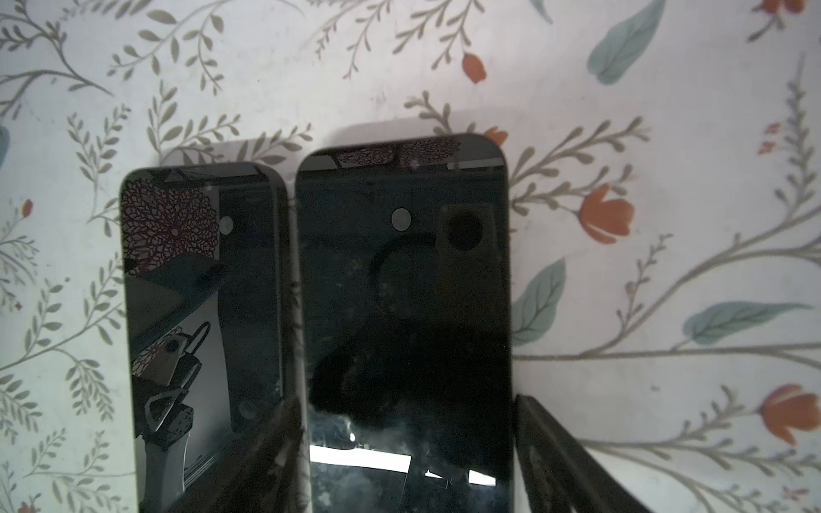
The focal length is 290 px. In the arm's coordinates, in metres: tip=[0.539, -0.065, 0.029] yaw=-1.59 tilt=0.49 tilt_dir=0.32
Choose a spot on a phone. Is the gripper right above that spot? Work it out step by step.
Phone: at (404, 289)
Spot straight below the gripper: (405, 411)
Gap right in the picture ≈ 0.001 m
Gap up in the picture ≈ 0.038 m
Picture right, in the arm's axes = (cos(yaw), sin(yaw)) = (cos(-1.59), sin(-1.59)) = (-0.019, -1.000)
Picture up, in the arm's axes = (-sin(yaw), cos(yaw)) = (1.000, -0.019)
Move = gap right · picture right + gap up · picture up = 0.001 · (-0.019, -1.000) + 0.038 · (1.000, -0.019) = (0.038, -0.002) m
Target = tip + move = (0.539, -0.065) + (0.038, -0.002) = (0.577, -0.067) m
Distance to move = √(0.038² + (-0.002)²) = 0.038 m
Lined up (within 0.02 m)? 0.038 ≥ 0.02, so no
